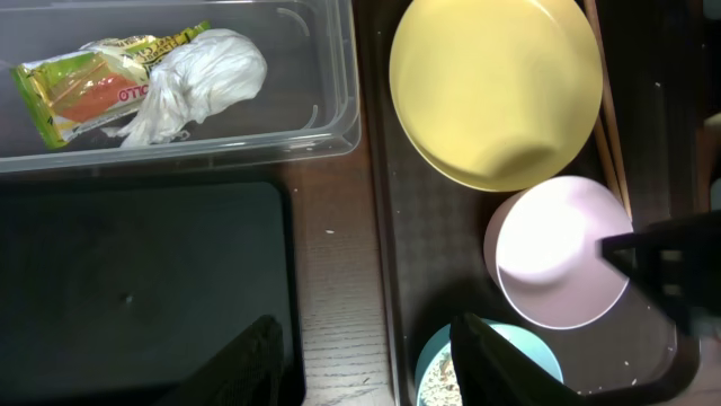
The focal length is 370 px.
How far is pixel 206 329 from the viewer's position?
11.40 inches

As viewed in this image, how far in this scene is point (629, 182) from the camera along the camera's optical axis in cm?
33.8

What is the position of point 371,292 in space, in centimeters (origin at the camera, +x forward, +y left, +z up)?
(30.9, -0.7, -7.5)

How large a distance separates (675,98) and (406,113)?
263 mm

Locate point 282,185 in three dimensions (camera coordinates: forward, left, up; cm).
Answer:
(29.4, 6.5, 1.5)

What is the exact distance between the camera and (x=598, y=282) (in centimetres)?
30.4

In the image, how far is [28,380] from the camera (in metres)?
0.272

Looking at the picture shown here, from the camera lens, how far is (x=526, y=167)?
0.317 m

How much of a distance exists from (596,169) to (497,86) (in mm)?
122

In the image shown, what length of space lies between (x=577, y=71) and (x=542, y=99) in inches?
1.45

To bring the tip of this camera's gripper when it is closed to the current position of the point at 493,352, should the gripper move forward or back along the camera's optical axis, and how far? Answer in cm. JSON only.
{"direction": "back", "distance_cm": 2.7}

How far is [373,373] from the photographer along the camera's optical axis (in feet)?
1.025

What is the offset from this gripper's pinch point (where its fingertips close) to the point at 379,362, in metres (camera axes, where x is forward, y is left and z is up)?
(0.217, -0.015, -0.102)

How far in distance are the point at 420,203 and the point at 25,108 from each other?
0.307 metres

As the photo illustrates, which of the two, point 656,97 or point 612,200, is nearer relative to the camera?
point 612,200

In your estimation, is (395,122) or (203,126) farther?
(395,122)

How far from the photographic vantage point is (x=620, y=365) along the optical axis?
34.5 centimetres

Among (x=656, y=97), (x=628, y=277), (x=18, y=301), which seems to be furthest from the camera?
(x=656, y=97)

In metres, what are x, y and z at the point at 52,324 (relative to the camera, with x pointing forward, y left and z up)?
(0.273, 0.235, -0.091)

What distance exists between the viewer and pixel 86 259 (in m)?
0.275

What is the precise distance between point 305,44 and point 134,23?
0.127 metres

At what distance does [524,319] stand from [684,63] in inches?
11.15

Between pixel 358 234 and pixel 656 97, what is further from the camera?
pixel 656 97

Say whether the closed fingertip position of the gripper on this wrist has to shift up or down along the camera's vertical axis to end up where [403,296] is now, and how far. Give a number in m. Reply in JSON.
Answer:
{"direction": "down", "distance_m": 0.045}

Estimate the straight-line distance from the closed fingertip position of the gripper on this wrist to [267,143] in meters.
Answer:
0.137

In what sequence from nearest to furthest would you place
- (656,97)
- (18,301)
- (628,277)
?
(628,277)
(18,301)
(656,97)

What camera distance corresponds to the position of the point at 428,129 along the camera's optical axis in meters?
0.306
